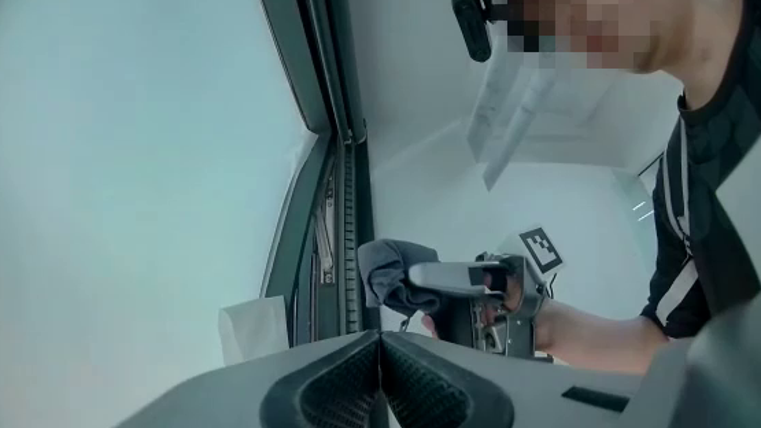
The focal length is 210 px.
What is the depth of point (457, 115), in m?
0.513
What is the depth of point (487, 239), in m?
0.366
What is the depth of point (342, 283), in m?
0.305
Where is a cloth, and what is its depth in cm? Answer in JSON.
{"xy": [384, 261], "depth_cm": 19.6}
